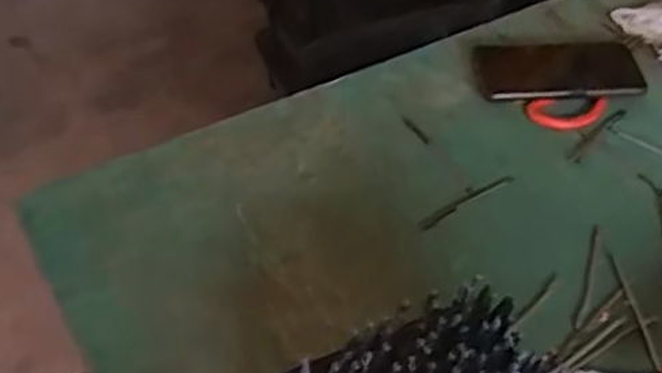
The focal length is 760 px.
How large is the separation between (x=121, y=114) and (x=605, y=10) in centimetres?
111.6

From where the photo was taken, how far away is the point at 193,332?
52.7 cm

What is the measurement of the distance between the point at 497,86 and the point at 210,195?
0.293 meters

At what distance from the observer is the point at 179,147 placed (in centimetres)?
65.8

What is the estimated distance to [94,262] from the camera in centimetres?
56.9

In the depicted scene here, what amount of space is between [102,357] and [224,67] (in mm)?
1223

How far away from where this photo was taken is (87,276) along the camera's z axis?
1.840ft

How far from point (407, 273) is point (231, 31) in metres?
1.187

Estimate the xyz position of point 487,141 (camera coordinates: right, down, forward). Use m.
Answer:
(0.142, -0.040, 0.673)

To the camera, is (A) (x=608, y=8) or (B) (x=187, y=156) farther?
(A) (x=608, y=8)

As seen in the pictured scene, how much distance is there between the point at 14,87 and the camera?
1.559m

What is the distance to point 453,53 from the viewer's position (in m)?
0.749

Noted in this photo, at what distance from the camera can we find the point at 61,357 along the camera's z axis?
1195 millimetres

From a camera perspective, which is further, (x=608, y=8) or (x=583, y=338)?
(x=608, y=8)

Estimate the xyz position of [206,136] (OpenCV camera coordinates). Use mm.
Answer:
(-106, -44, 667)

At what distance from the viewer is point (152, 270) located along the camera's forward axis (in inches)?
22.32

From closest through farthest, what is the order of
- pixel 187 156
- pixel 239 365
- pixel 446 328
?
pixel 446 328
pixel 239 365
pixel 187 156

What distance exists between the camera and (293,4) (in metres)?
1.556

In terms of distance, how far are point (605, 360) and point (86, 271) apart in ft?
1.230

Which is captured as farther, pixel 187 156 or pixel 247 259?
pixel 187 156

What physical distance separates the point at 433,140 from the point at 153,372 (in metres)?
0.317

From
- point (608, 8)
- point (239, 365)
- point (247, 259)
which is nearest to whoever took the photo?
point (239, 365)

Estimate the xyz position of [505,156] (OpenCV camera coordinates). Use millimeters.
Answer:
(155, -26, 662)
